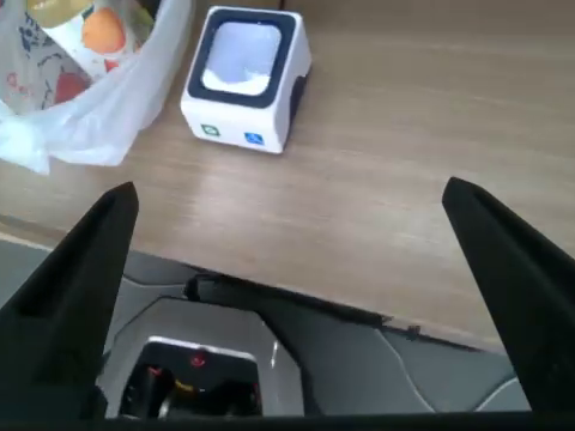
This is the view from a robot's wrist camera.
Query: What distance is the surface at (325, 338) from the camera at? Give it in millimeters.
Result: about 1014 mm
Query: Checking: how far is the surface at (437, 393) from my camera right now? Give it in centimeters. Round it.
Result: about 95 cm
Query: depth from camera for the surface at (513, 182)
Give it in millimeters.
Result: about 356 mm
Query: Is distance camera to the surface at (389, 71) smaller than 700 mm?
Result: yes
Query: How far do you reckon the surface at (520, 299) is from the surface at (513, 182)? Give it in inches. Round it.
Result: about 12 in
